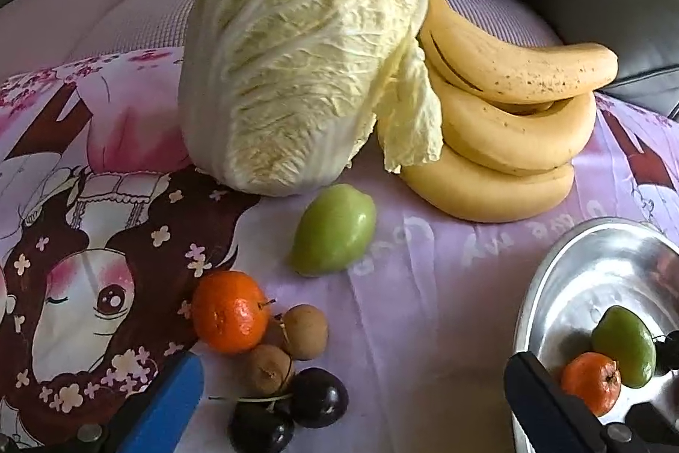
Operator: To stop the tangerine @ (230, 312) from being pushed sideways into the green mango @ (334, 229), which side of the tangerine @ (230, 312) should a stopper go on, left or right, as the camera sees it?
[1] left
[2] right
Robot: 2
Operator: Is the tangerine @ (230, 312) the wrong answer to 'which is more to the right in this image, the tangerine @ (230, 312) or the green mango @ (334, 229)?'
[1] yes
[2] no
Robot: 1
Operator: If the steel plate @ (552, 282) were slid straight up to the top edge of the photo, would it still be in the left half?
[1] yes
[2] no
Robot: 2
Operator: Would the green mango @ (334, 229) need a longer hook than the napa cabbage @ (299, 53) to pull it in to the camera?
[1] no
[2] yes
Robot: 2
